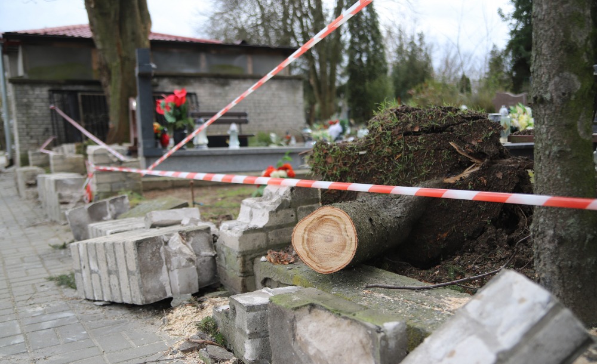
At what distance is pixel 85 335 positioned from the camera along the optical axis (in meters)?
3.45

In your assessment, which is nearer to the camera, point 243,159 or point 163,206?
point 163,206

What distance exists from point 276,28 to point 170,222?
19861mm

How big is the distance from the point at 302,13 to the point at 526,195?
2168cm

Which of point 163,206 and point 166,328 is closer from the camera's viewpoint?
point 166,328

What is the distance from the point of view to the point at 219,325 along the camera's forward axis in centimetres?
317

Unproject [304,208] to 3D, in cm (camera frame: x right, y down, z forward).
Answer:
(5, 23, 405)

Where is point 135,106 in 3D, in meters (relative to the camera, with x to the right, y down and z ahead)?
(-3.90, -1.80, 11.21)

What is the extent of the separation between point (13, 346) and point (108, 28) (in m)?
9.19

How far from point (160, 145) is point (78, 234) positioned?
12.2 ft

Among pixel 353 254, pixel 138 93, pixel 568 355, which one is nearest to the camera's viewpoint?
pixel 568 355

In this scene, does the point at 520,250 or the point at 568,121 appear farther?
the point at 520,250

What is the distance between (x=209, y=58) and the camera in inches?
703

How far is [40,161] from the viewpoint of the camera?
573 inches

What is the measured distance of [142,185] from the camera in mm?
8727

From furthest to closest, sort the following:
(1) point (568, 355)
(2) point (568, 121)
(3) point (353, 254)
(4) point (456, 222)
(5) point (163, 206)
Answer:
(5) point (163, 206) → (4) point (456, 222) → (3) point (353, 254) → (2) point (568, 121) → (1) point (568, 355)

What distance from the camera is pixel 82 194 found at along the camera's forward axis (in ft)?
26.6

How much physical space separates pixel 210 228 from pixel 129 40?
8618 millimetres

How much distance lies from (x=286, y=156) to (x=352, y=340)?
455 centimetres

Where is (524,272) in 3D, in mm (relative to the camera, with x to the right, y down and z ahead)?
(1378, 551, 2861)

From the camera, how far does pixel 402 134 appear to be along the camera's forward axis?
3607 millimetres

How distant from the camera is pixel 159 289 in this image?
3857 mm

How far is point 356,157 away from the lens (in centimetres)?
382
